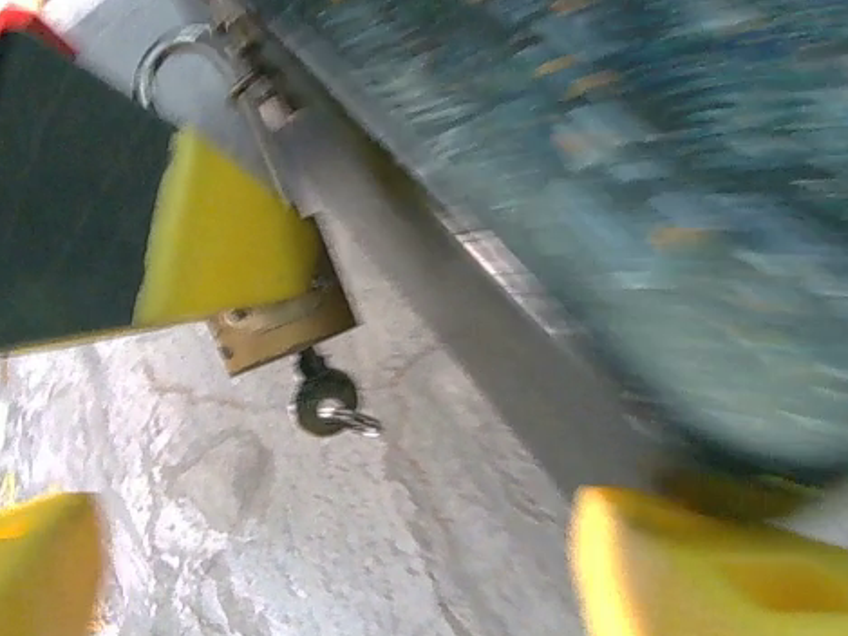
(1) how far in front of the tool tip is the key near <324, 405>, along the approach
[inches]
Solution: 2.1 inches
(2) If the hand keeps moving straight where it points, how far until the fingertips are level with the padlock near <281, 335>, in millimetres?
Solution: 55 millimetres
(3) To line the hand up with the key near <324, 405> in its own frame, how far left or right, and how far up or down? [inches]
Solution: 0.1 inches left, 0.8 inches down
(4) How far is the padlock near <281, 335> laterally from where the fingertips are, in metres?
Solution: 0.012 metres left
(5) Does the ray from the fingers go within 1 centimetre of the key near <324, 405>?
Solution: Nope
